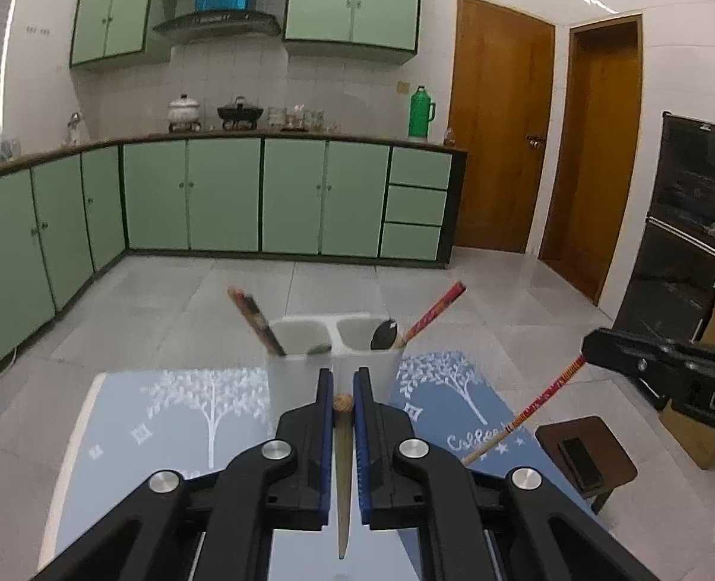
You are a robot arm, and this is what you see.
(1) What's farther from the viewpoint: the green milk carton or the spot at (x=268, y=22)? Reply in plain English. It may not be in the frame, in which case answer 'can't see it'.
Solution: can't see it
